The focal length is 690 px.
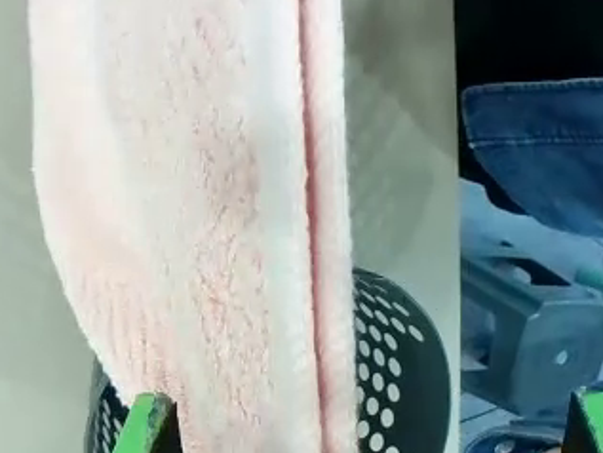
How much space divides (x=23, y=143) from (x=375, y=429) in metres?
0.345

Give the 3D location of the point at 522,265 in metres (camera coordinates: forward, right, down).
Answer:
(1.670, 0.556, 0.099)

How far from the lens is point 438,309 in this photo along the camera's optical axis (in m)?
0.669

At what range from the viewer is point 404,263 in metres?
0.643

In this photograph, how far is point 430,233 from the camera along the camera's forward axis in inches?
25.42

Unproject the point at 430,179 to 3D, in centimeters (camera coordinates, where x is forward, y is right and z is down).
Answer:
(63.5, 12.1, -4.4)

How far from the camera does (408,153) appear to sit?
2.032 ft

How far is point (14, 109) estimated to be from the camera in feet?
1.606

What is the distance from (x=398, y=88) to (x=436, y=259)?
0.171 m

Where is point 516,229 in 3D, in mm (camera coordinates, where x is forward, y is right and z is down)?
(1811, 586, 7)

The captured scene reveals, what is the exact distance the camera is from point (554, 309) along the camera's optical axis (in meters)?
1.367

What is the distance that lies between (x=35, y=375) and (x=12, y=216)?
0.137 meters

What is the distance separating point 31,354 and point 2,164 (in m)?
0.158

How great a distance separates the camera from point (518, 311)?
4.512 feet

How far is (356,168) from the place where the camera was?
606mm

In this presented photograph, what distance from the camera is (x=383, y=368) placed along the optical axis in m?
0.484
